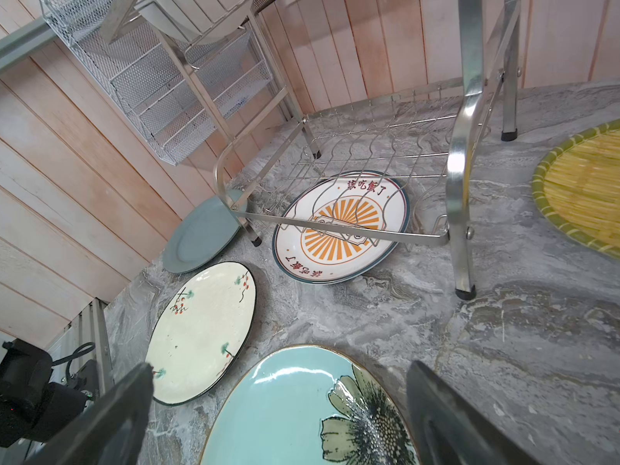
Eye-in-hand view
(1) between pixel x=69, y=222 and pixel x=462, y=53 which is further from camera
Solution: pixel x=69, y=222
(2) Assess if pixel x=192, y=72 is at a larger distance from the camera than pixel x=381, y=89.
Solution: nope
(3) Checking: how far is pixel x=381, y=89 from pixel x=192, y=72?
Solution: 42.7 cm
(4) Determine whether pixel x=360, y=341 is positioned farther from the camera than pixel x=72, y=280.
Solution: nope
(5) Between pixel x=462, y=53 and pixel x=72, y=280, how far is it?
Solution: 82.7 cm
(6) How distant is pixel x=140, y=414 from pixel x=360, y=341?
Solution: 24.3 cm
